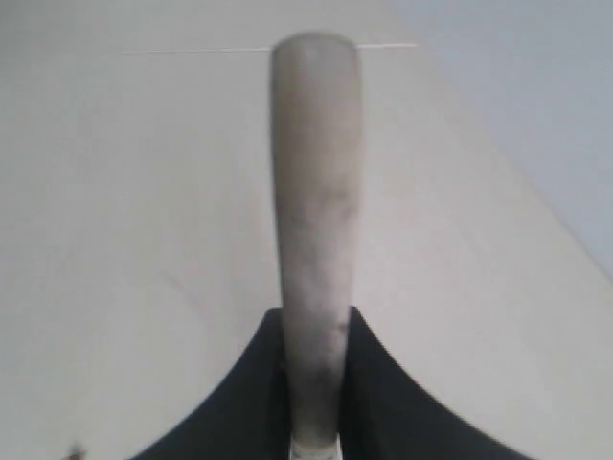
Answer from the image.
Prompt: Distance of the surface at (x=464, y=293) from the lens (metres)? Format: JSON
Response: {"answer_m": 0.381}

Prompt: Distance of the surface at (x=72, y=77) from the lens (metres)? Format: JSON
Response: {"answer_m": 0.546}

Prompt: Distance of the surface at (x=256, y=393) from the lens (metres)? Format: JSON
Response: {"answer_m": 0.080}

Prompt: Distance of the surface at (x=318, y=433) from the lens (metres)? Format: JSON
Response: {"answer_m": 0.098}

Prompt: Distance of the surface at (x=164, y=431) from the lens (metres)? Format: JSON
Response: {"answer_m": 0.292}

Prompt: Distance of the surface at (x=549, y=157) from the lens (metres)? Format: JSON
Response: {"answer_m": 0.457}

